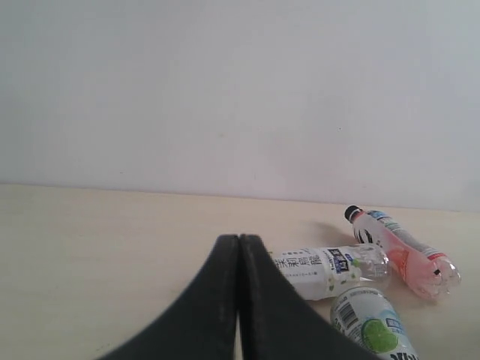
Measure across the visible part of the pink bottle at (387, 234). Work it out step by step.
Actual size ≈ 20.9 cm
Endpoints: (355, 205), (448, 290)
Size in pixels = √((448 - 355)² + (290 - 205)²) = 126 px
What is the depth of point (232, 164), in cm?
70.5
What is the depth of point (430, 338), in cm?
45.1
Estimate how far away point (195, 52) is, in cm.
60.2
